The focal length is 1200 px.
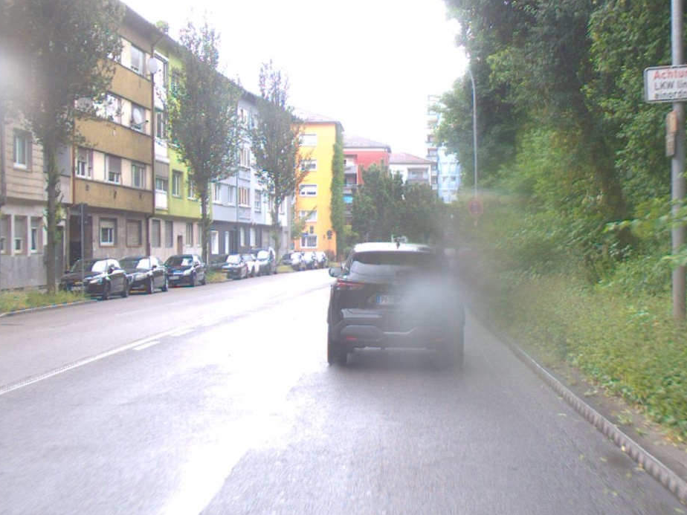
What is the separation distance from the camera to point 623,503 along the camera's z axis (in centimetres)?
748

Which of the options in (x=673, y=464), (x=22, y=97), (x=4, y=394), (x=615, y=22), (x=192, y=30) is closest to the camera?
(x=673, y=464)

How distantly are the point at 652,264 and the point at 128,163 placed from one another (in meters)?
41.9

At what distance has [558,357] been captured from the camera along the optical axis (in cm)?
1520

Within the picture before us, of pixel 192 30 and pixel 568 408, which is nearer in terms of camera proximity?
pixel 568 408

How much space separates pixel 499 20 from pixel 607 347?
14.0 metres

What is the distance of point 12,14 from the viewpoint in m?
38.2

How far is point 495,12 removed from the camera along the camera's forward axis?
84.2 ft

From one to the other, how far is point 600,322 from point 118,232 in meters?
50.5

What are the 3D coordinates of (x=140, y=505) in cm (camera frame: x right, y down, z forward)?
(-124, 145, 749)

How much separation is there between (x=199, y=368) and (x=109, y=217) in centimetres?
4505

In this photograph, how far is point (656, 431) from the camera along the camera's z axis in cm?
960

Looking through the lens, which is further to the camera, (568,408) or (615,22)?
(615,22)

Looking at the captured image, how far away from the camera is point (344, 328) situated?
15.0 metres

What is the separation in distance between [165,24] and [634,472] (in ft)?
221

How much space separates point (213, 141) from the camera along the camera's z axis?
64.7 metres

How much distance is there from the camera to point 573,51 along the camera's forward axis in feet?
83.2

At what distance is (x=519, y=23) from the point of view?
25210 millimetres

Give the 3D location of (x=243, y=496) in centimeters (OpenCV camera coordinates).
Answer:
(-63, 145, 773)

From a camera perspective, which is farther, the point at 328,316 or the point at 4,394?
the point at 328,316

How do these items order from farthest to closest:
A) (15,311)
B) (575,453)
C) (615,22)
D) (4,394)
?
(15,311) > (615,22) > (4,394) > (575,453)

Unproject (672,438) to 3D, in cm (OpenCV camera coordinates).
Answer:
(250, 131, 901)

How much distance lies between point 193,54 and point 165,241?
39.5 feet
